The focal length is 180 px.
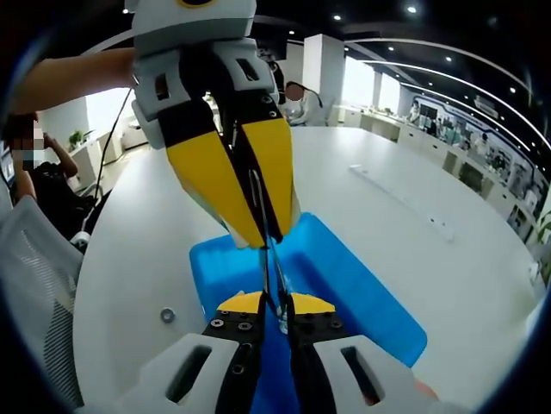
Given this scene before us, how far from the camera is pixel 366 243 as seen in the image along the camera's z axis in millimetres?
217

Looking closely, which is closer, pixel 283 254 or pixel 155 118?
pixel 155 118

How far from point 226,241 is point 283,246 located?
62 millimetres

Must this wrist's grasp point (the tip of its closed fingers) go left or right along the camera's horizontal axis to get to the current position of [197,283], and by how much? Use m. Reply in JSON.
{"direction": "left", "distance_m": 0.060}

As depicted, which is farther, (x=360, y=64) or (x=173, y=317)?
(x=360, y=64)

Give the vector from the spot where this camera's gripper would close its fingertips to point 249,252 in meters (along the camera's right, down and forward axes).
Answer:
(-0.030, -0.024, 0.040)

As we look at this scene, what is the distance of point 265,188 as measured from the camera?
6.9 cm

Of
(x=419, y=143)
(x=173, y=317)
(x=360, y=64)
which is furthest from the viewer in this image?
(x=360, y=64)

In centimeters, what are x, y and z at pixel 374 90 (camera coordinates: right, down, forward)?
(279.8, -343.9, 383.2)

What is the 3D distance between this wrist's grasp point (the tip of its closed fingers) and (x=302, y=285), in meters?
0.048

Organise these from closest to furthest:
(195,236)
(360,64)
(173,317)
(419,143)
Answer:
(173,317) < (195,236) < (419,143) < (360,64)

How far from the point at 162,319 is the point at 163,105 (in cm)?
17.3

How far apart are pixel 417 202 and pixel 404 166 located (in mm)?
253

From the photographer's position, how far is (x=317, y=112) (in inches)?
74.99

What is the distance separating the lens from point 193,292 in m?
0.155

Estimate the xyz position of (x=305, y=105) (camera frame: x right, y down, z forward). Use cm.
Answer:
(31.9, -120.4, 182.2)

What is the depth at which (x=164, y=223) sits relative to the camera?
232mm

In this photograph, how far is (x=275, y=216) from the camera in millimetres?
70

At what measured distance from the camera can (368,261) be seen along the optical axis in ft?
0.635

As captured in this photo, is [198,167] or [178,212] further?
[178,212]

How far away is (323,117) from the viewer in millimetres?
1981

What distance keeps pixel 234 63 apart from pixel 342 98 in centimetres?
471.0

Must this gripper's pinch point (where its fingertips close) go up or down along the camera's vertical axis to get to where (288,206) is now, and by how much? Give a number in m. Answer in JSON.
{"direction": "up", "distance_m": 0.064}

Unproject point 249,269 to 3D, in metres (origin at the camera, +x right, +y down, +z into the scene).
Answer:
(-0.028, 0.058, 0.175)

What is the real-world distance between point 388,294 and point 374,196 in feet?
0.826

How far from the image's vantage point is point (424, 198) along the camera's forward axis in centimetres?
32.3

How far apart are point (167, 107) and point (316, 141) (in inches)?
23.41
